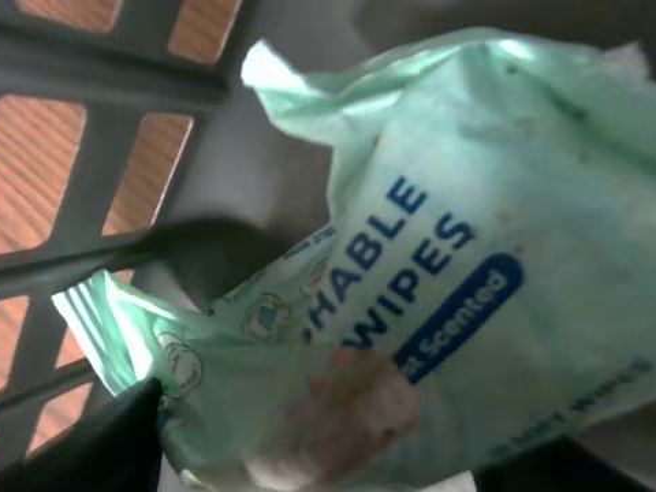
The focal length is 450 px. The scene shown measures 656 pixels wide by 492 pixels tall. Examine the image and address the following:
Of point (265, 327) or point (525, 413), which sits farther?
point (265, 327)

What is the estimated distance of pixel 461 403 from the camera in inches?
3.03

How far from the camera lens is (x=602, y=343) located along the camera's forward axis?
0.073 m

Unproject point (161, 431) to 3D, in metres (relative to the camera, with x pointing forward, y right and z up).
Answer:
(0.083, -0.032, -0.035)

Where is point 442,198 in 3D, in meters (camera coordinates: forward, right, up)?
(0.076, 0.019, 0.008)

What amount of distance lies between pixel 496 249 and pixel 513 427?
2.9 cm

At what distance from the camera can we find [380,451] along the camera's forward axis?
7.4 cm

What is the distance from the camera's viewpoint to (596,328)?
0.240ft

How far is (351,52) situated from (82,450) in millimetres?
104

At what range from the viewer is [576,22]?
0.098 meters

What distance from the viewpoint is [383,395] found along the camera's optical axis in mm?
75

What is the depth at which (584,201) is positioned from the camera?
0.244 ft

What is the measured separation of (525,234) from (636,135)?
27 mm

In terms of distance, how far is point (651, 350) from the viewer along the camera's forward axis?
72mm

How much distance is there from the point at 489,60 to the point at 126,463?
9.8cm

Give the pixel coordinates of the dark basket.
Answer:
(52, 260)
